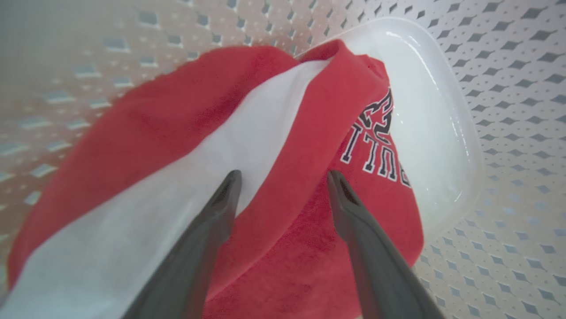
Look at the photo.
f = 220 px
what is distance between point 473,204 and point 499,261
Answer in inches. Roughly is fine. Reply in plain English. The 3D distance between point 473,204 and point 499,261 comes to 2 inches.
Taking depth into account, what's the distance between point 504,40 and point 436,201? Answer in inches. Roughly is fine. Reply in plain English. From point 504,40 to point 436,201 it is 5 inches.
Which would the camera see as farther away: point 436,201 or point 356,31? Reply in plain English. As for point 436,201 and point 356,31, the farther away is point 436,201.
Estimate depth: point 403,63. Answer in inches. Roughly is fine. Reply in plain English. The range from the camera to point 403,63 is 6 inches.
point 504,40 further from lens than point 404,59 no
